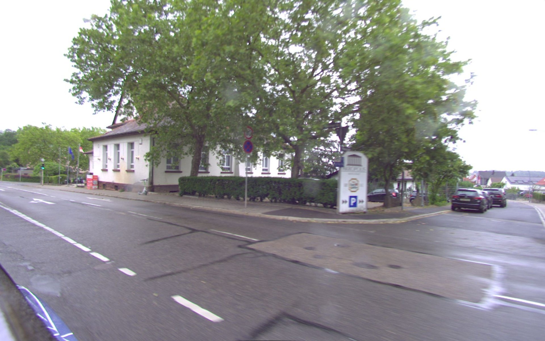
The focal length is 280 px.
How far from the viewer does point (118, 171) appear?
26.5m

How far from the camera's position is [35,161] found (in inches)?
2010

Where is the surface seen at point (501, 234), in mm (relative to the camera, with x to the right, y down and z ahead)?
(7435, 1996, 9046)

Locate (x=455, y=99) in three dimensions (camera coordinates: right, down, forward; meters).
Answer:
(6.09, -2.22, 9.23)

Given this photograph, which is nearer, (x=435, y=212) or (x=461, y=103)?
(x=461, y=103)

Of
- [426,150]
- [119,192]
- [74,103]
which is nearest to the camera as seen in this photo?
[426,150]

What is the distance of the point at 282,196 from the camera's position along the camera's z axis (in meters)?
13.4

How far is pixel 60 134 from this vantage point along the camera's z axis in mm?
52131

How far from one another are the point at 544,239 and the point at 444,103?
4.89m

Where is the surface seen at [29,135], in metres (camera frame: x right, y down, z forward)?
(-42.61, -5.93, 50.57)

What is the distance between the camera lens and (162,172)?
2375 cm

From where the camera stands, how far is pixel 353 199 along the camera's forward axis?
38.2 feet

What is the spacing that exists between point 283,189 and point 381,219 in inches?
181

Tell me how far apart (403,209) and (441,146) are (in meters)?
4.27

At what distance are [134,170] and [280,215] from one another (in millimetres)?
18224

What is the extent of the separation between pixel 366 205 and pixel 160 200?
498 inches

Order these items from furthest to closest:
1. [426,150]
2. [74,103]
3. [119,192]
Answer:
[119,192]
[74,103]
[426,150]

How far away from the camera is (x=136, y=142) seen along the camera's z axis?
956 inches

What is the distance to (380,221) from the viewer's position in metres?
10.5

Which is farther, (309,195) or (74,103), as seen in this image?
(74,103)

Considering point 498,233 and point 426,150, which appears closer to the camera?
point 498,233

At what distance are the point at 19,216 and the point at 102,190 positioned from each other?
66.3 feet

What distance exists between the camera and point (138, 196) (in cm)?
2145
